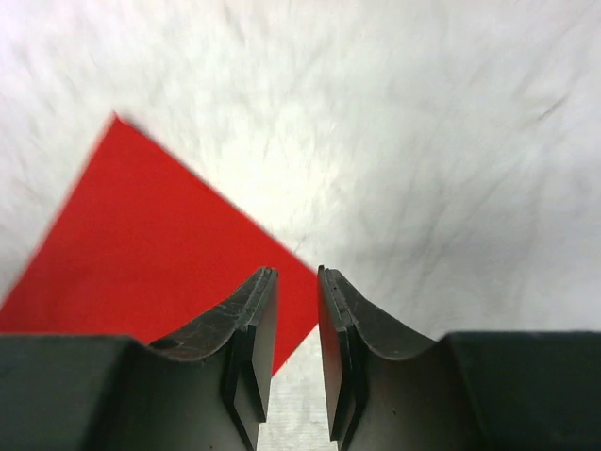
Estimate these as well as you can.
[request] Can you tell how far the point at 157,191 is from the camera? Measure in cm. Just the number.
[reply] 26.1
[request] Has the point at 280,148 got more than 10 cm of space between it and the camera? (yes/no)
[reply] yes
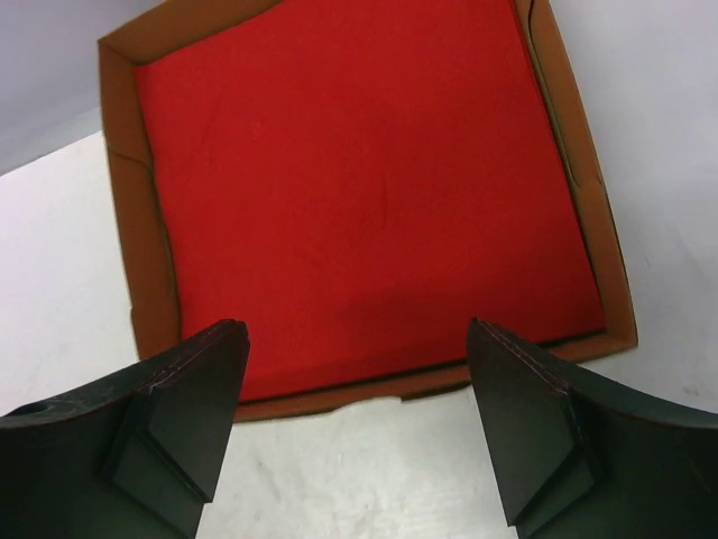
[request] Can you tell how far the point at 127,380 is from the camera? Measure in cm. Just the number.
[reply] 9.0
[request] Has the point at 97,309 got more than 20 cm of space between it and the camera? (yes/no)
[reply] yes
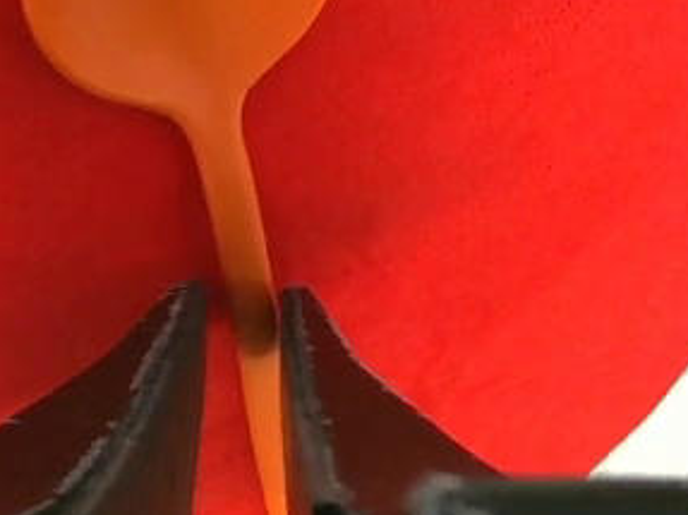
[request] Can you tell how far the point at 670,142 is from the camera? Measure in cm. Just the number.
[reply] 17.8
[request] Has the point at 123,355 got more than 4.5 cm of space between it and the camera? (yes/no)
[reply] yes
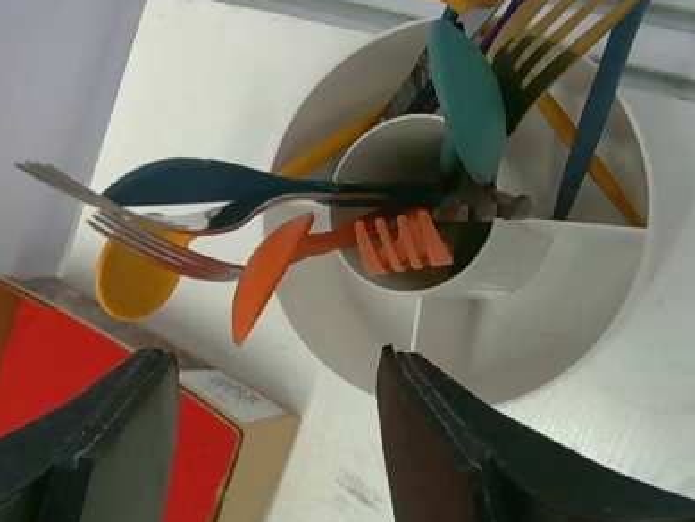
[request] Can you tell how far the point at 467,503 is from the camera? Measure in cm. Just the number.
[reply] 8.5
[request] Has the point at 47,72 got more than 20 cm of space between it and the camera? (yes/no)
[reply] yes
